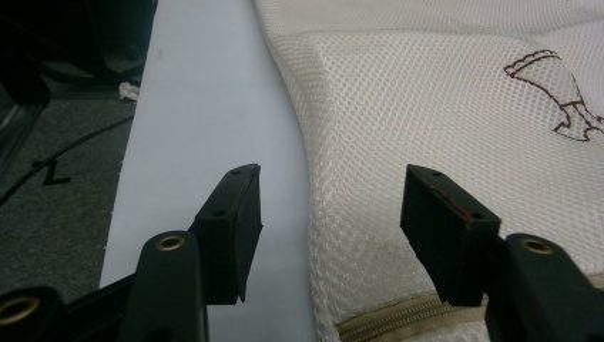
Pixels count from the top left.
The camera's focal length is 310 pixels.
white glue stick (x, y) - White glue stick not found.
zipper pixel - (385, 321)
